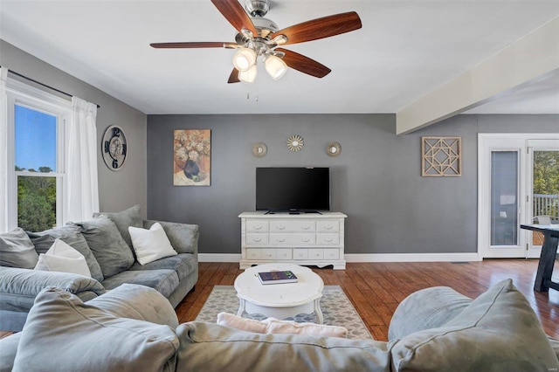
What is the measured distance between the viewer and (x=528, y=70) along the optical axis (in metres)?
2.13

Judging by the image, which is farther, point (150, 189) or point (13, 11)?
point (150, 189)

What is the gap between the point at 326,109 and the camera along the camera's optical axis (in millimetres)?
4406

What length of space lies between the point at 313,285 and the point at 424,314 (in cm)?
125

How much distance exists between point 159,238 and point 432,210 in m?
4.19

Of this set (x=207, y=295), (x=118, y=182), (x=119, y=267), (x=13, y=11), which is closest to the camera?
(x=13, y=11)

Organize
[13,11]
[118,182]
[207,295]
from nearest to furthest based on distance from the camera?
1. [13,11]
2. [207,295]
3. [118,182]

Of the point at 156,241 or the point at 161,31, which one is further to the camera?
the point at 156,241

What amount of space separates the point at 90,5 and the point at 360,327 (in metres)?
3.22

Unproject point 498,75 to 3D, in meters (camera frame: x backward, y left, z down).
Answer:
(-2.45, -1.91, -0.97)

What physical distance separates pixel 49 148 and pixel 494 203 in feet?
20.7

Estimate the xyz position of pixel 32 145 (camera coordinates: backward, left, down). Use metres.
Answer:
(-2.70, 2.37, -0.39)

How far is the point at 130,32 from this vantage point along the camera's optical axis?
2131 millimetres

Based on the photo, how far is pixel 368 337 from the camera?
2.38 meters

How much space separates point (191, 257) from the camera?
10.5ft

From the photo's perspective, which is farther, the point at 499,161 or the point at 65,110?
the point at 499,161

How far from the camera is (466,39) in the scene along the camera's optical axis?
2217 mm

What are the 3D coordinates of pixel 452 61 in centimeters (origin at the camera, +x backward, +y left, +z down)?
(-262, -161, -116)

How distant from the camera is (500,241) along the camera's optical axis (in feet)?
15.5

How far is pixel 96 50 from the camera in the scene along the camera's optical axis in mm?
2418

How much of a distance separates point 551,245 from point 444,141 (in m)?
2.00

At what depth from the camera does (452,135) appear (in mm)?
4637

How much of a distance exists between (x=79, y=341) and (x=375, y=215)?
4.51 meters
